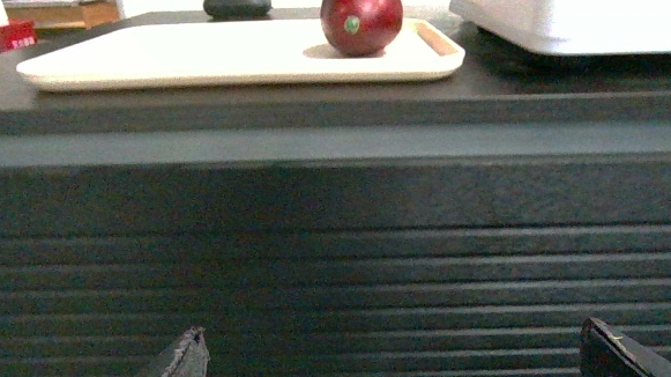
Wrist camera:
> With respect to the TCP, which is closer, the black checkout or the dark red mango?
The black checkout.
